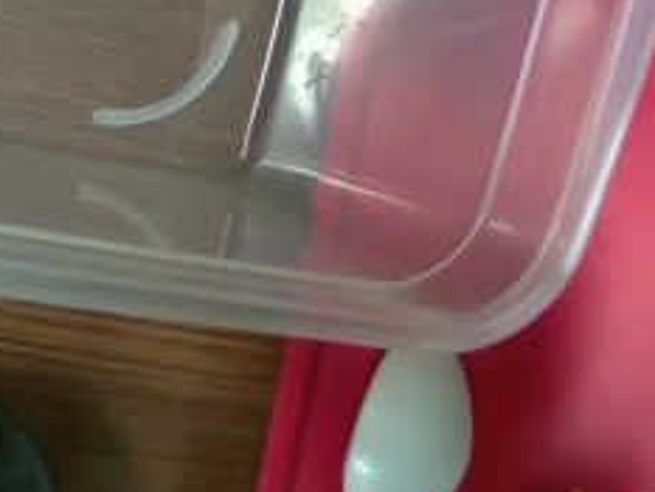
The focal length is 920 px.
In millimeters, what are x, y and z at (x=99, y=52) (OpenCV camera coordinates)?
(-49, -42, 190)

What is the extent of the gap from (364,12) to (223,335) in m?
0.08

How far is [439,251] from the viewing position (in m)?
0.13

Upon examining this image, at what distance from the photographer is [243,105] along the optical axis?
20.4 cm

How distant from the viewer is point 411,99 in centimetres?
15.6

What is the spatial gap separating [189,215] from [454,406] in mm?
84

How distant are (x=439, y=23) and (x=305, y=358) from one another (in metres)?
0.10

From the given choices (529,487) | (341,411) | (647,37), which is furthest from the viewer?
(529,487)

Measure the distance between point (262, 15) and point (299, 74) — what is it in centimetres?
1.6

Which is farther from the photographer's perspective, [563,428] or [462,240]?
[563,428]

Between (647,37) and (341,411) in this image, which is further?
(341,411)

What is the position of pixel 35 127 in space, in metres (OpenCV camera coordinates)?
(-0.062, -0.025, 0.187)

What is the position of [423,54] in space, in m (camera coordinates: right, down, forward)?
(0.015, -0.031, 0.154)

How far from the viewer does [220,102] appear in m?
0.20

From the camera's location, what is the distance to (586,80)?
0.407 feet

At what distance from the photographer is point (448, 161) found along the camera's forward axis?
144 mm

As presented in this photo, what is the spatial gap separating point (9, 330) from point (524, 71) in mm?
123

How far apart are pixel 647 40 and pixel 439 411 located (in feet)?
0.42

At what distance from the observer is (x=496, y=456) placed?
0.826ft

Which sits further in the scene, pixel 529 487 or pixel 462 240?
pixel 529 487

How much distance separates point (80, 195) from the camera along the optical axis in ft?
0.62

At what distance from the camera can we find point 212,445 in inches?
8.63

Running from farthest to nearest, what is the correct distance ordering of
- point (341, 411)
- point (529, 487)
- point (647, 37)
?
point (529, 487), point (341, 411), point (647, 37)
